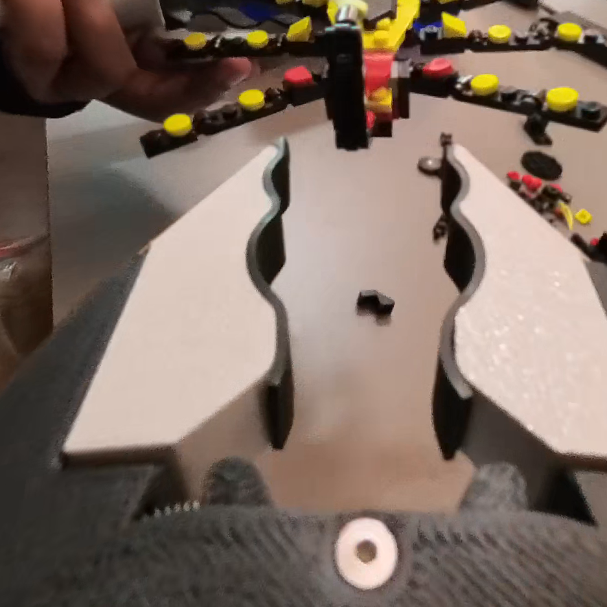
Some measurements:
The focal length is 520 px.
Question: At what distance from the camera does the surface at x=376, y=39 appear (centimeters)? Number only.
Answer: 14.7

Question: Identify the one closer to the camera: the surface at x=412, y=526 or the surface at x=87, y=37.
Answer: surface at x=412, y=526

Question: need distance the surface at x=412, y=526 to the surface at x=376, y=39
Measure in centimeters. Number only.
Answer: 13.8

